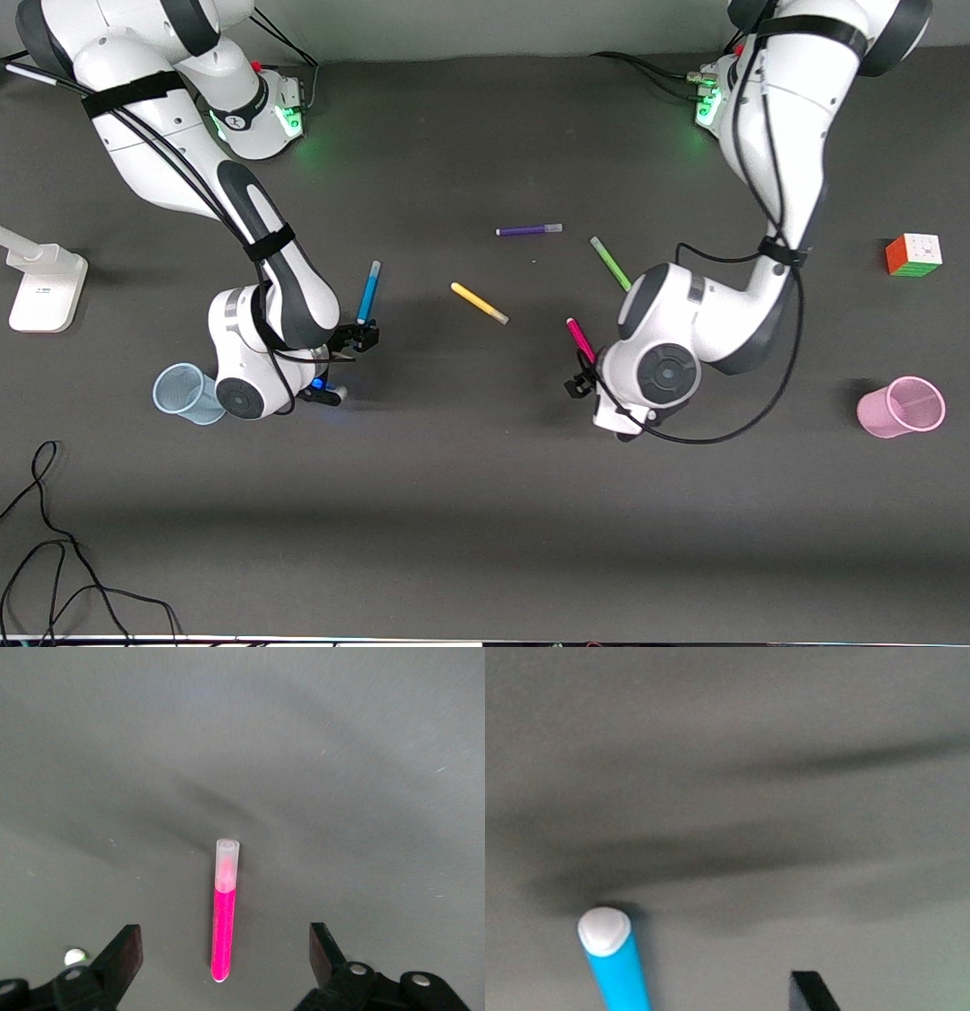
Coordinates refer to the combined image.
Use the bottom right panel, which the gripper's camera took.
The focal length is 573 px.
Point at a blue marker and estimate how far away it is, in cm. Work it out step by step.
Location: (621, 993)
Endpoints: (603, 1000), (646, 985)
Apparent span = √((646 - 603)² + (1000 - 985)²) = 46 px
Physical span ≈ 1.5 cm
Distance = focal length × physical span / apparent span = 573 × 1.5 / 46 = 18.7 cm
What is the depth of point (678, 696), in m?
0.111
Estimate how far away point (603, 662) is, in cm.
10.5
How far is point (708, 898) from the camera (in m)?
0.165
